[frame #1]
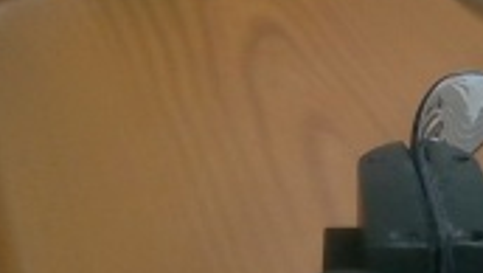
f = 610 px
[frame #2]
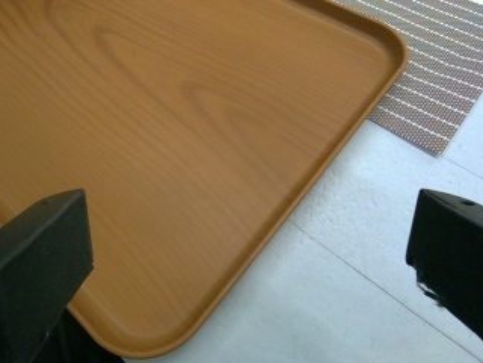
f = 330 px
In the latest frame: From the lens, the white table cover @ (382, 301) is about 166 millimeters away.
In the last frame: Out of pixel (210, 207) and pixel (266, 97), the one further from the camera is pixel (266, 97).
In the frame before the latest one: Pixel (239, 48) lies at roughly 318 millimeters from the camera.
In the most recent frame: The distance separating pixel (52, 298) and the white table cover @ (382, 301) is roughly 151 millimeters.
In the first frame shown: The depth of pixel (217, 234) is 252 millimeters.
